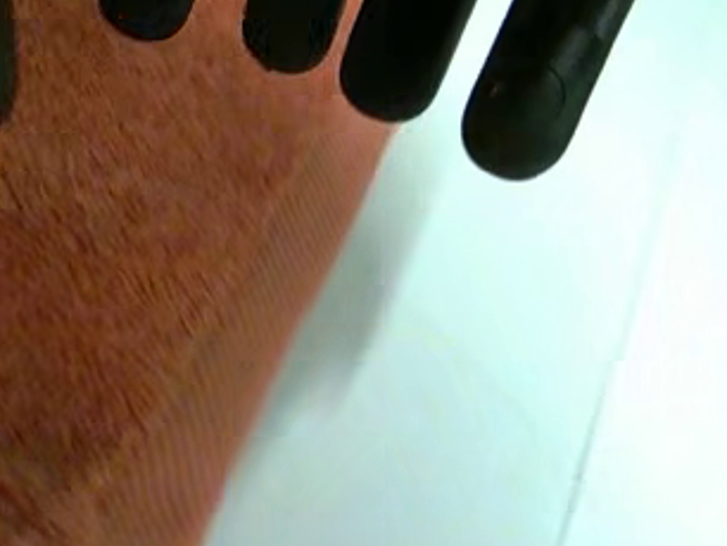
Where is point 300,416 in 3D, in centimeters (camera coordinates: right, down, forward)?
(-1.2, 2.6, 17.3)

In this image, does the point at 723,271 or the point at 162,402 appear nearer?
the point at 162,402

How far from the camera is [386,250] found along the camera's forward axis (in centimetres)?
20.6

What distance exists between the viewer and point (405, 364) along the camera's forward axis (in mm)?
193

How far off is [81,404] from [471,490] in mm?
78

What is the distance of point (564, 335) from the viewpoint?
8.92 inches

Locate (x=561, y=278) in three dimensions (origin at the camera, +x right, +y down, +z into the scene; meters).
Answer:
(0.047, 0.001, 0.237)

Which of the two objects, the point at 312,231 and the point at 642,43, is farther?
the point at 642,43

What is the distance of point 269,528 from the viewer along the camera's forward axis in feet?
0.522

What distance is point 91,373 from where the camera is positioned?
15.2 cm

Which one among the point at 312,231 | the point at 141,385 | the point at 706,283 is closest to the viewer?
the point at 141,385

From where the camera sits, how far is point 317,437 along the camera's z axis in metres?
0.173

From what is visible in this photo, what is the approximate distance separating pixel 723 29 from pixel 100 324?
0.331m

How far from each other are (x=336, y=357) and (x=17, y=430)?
2.54 inches

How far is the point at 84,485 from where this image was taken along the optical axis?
0.468 feet

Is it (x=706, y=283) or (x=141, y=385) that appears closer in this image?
(x=141, y=385)

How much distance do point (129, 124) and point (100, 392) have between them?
2.26 inches

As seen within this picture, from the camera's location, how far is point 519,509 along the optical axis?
193 mm

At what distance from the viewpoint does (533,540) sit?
19.2cm

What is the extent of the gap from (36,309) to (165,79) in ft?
0.212

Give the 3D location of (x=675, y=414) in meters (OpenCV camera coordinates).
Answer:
(0.072, 0.032, 0.237)

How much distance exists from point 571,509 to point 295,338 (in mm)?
67

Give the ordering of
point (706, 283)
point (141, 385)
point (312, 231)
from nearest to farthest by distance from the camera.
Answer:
point (141, 385) → point (312, 231) → point (706, 283)
